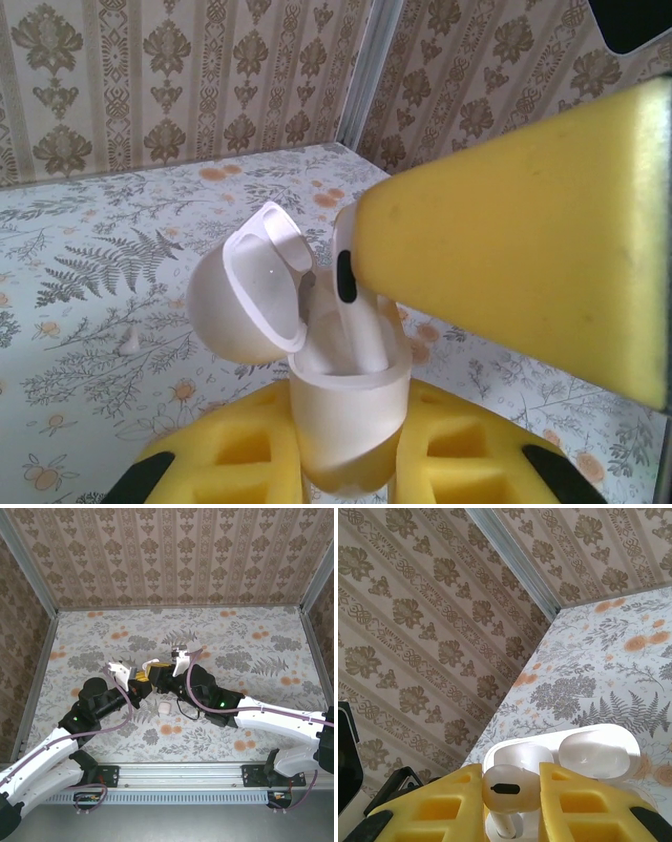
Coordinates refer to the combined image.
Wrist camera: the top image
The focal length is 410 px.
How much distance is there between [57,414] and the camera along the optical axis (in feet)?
0.994

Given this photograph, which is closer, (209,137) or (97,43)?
(97,43)

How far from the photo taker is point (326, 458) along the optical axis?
65mm

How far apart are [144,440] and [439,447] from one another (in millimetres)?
308

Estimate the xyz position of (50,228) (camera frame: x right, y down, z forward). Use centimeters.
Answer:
(-32.3, -2.7, 45.2)

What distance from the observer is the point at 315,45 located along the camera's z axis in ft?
2.445

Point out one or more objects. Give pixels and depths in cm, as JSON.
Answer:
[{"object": "earbud", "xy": [353, 300], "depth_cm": 6.5}, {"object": "charging case", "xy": [349, 414], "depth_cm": 6.1}]

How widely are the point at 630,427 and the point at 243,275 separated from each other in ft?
1.810

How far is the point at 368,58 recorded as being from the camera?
835 millimetres

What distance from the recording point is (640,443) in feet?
1.443

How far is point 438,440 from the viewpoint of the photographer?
0.069 metres

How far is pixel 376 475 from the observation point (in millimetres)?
68

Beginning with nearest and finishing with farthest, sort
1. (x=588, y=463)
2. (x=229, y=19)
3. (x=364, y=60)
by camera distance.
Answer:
(x=588, y=463)
(x=229, y=19)
(x=364, y=60)

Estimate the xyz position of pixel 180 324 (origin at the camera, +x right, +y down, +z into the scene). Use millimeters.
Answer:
(-156, 71, 398)

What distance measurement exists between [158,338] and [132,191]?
26.0 centimetres

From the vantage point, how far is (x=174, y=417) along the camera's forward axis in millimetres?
326

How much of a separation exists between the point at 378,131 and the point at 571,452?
696 mm

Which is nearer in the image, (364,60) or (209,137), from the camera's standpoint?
(209,137)
